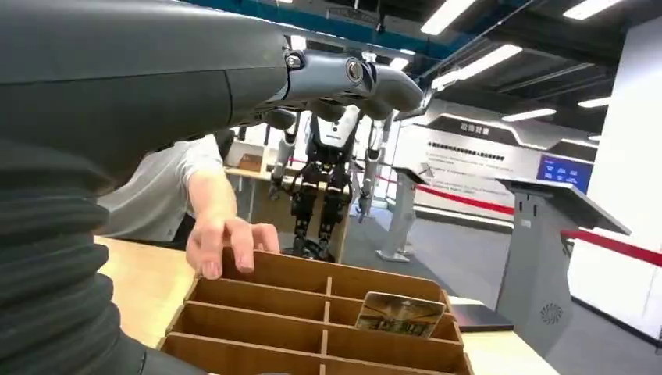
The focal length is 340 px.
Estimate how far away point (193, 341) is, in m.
0.199
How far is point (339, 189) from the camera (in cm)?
215.9
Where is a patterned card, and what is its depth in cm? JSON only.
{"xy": [400, 314], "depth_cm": 22.7}
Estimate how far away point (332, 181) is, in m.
2.159
